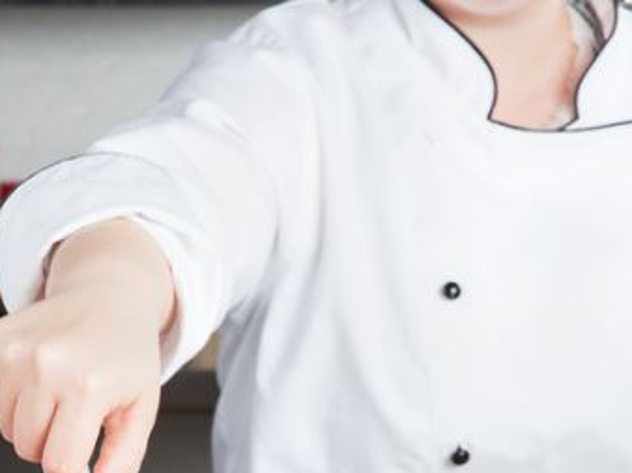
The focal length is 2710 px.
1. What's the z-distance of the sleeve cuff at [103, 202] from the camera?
The distance between the camera and the sleeve cuff at [103, 202] comes out to 1.45 meters.
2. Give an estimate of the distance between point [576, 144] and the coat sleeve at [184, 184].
The estimated distance from the coat sleeve at [184, 184] to point [576, 144] is 0.44 meters.
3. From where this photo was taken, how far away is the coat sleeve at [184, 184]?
The coat sleeve at [184, 184] is at a depth of 1.64 meters.
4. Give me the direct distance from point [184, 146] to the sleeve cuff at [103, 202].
In the real scene, point [184, 146] and the sleeve cuff at [103, 202] are separated by 0.33 meters, point to point.
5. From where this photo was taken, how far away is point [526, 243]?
The range from the camera to point [526, 243] is 1.99 meters.
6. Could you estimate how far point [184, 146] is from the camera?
The range from the camera to point [184, 146] is 1.77 meters.
